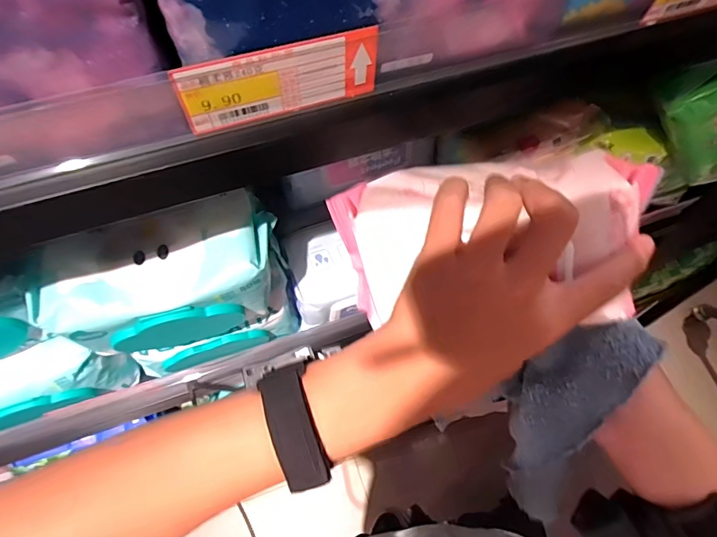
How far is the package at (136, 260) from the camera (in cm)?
35.7
